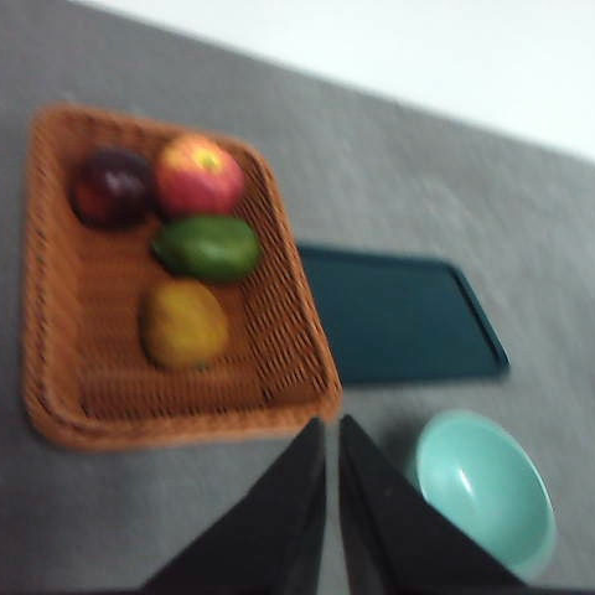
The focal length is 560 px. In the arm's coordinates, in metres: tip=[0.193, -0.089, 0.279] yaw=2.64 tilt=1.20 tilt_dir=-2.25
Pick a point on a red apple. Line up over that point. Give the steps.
Red apple: at (197, 177)
Spot straight below the gripper: below the picture
Offset right in the picture ≈ -0.041 m
Offset up in the picture ≈ 0.318 m
Picture right, in the arm's axes = (cos(yaw), sin(yaw)) = (cos(2.64), sin(2.64)) = (-0.877, 0.481)
Picture up, in the arm's axes = (-sin(yaw), cos(yaw)) = (-0.481, -0.877)
Move = offset right * picture right + offset up * picture up = -0.041 * (-0.877, 0.481) + 0.318 * (-0.481, -0.877) = (-0.117, -0.299) m
Goal = tip + move = (0.193, -0.089) + (-0.117, -0.299) = (0.076, -0.388) m
Distance to move = sqrt((-0.117)^2 + (-0.299)^2) = 0.321 m
Lined up already (within 0.02 m)? 0.321 >= 0.02, so no
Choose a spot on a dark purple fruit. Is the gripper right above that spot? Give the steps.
Dark purple fruit: at (110, 189)
Spot straight below the gripper: below the picture
Offset right in the picture ≈ -0.097 m
Offset up in the picture ≈ 0.285 m
Picture right, in the arm's axes = (cos(yaw), sin(yaw)) = (cos(2.64), sin(2.64)) = (-0.877, 0.481)
Picture up, in the arm's axes = (-sin(yaw), cos(yaw)) = (-0.481, -0.877)
Move = offset right * picture right + offset up * picture up = -0.097 * (-0.877, 0.481) + 0.285 * (-0.481, -0.877) = (-0.052, -0.297) m
Goal = tip + move = (0.193, -0.089) + (-0.052, -0.297) = (0.141, -0.386) m
Distance to move = sqrt((-0.052)^2 + (-0.297)^2) = 0.302 m
Lined up (within 0.02 m)? 0.302 >= 0.02, so no
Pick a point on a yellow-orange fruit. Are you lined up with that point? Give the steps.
Yellow-orange fruit: at (184, 322)
Spot straight below the gripper: below the picture
Offset right in the picture ≈ -0.021 m
Offset up in the picture ≈ 0.193 m
Picture right, in the arm's axes = (cos(yaw), sin(yaw)) = (cos(2.64), sin(2.64)) = (-0.877, 0.481)
Picture up, in the arm's axes = (-sin(yaw), cos(yaw)) = (-0.481, -0.877)
Move = offset right * picture right + offset up * picture up = -0.021 * (-0.877, 0.481) + 0.193 * (-0.481, -0.877) = (-0.074, -0.179) m
Goal = tip + move = (0.193, -0.089) + (-0.074, -0.179) = (0.119, -0.268) m
Distance to move = sqrt((-0.074)^2 + (-0.179)^2) = 0.194 m
Lined up (within 0.02 m)? 0.194 >= 0.02, so no
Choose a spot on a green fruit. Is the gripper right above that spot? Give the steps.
Green fruit: at (208, 246)
Spot straight below the gripper: below the picture
Offset right in the picture ≈ -0.019 m
Offset up in the picture ≈ 0.269 m
Picture right, in the arm's axes = (cos(yaw), sin(yaw)) = (cos(2.64), sin(2.64)) = (-0.877, 0.481)
Picture up, in the arm's axes = (-sin(yaw), cos(yaw)) = (-0.481, -0.877)
Move = offset right * picture right + offset up * picture up = -0.019 * (-0.877, 0.481) + 0.269 * (-0.481, -0.877) = (-0.113, -0.245) m
Goal = tip + move = (0.193, -0.089) + (-0.113, -0.245) = (0.080, -0.334) m
Distance to move = sqrt((-0.113)^2 + (-0.245)^2) = 0.270 m
Lined up (within 0.02 m)? 0.270 >= 0.02, so no
